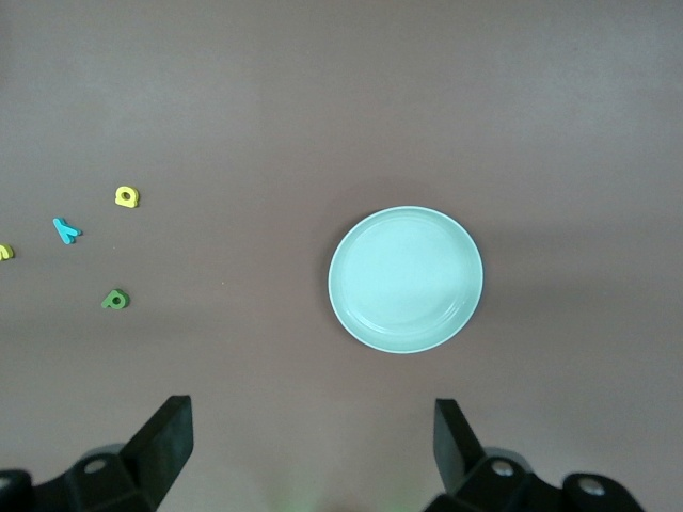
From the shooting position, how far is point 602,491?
0.304ft

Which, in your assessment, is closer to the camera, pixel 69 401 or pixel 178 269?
pixel 178 269

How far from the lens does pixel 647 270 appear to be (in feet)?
1.795

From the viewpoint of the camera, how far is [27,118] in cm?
49.4

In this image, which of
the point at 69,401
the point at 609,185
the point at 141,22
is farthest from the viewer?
the point at 69,401

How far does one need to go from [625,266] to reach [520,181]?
189 millimetres

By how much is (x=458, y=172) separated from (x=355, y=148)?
131 millimetres

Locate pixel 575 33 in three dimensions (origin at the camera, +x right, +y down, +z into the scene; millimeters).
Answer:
(269, -261, 475)

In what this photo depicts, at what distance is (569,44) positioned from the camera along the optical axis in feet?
1.568

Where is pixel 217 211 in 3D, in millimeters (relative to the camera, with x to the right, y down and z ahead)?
(-161, -59, 525)

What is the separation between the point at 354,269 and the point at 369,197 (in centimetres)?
9.4

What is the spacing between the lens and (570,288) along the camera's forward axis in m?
0.553

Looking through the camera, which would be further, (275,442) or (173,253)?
(275,442)

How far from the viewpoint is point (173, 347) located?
572mm

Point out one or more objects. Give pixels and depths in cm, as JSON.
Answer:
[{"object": "green plate", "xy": [406, 280], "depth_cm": 54.2}]

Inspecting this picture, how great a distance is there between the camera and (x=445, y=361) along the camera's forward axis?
0.579 m

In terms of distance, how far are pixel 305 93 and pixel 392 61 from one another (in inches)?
4.25

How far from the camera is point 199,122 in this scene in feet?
1.630
